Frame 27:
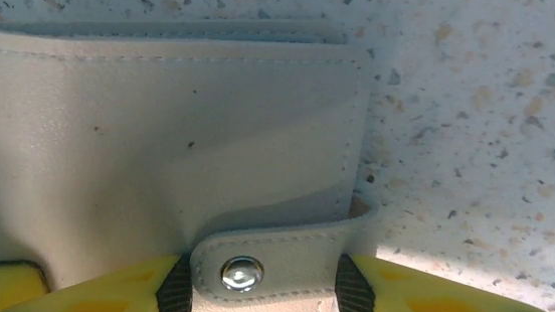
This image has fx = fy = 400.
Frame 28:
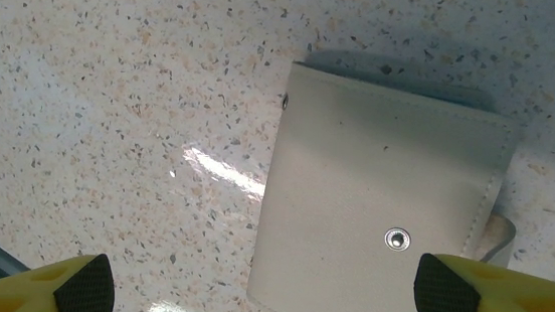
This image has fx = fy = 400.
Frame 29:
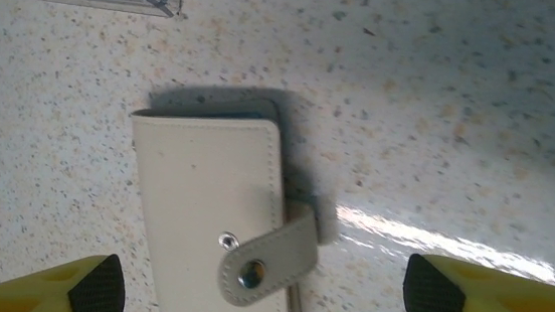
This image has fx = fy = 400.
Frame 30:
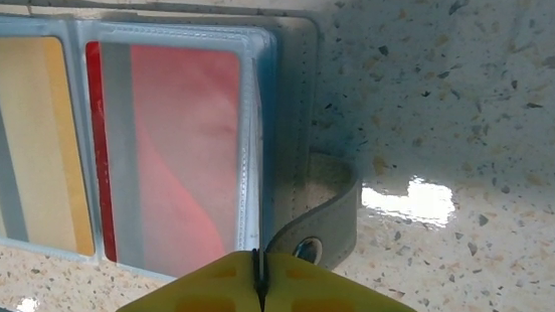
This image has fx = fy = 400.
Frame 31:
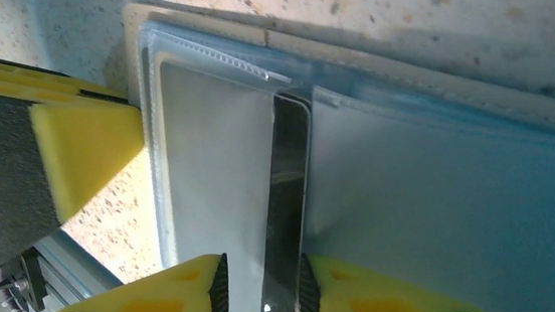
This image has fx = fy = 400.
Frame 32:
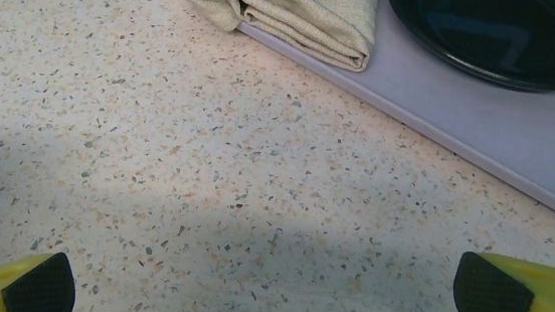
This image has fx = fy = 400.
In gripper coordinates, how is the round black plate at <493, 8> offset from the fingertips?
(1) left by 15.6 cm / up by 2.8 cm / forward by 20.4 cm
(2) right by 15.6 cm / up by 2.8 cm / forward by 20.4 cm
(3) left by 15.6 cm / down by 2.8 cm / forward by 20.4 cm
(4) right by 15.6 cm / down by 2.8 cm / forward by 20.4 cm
(2)

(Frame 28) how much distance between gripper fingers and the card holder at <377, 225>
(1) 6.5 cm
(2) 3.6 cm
(1)

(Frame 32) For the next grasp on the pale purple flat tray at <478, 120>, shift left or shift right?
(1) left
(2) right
(2)

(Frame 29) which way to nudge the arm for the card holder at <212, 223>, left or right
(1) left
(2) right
(1)

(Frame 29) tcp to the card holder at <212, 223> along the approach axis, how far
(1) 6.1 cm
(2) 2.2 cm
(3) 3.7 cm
(1)

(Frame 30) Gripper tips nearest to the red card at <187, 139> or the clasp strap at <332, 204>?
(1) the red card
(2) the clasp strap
(2)

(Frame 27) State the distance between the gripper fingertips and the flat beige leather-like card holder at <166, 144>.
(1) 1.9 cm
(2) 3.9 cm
(2)

